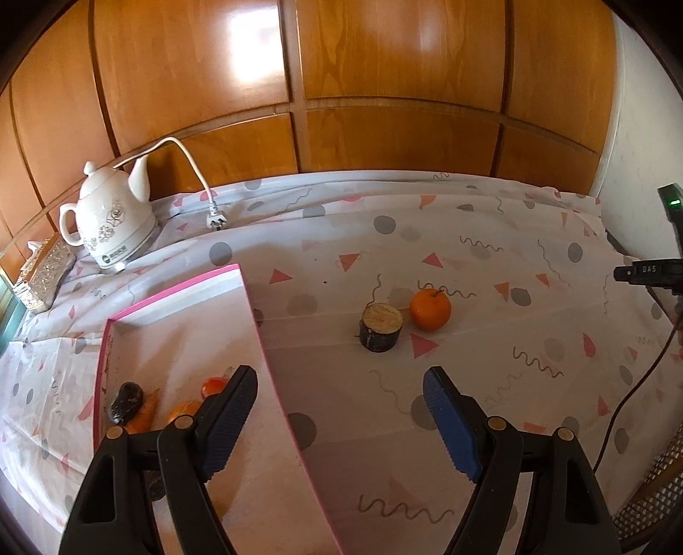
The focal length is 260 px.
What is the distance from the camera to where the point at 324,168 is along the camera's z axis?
430 mm

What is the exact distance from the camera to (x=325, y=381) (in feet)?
0.68

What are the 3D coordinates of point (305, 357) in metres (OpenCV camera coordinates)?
(-0.029, 0.052, 0.222)

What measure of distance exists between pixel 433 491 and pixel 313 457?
0.09m

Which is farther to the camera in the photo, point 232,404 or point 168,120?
point 168,120

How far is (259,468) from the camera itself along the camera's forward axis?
0.15 metres

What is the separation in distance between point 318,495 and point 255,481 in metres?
0.05

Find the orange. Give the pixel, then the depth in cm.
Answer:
[430,309], 22.1 cm

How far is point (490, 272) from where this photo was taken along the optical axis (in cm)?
29.0

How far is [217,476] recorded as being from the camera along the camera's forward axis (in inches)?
5.77

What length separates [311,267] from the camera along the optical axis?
0.30 meters

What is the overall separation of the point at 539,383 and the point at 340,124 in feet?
1.50

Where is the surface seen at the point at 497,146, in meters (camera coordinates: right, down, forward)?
(0.319, -0.303, 0.392)

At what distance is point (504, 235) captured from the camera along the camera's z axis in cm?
32.4

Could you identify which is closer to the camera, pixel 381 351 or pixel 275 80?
pixel 381 351

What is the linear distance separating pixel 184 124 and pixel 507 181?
2.098 ft

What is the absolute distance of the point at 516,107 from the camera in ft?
1.04

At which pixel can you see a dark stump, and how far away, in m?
(380, 327), 0.212 m

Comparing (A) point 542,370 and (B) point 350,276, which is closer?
(A) point 542,370
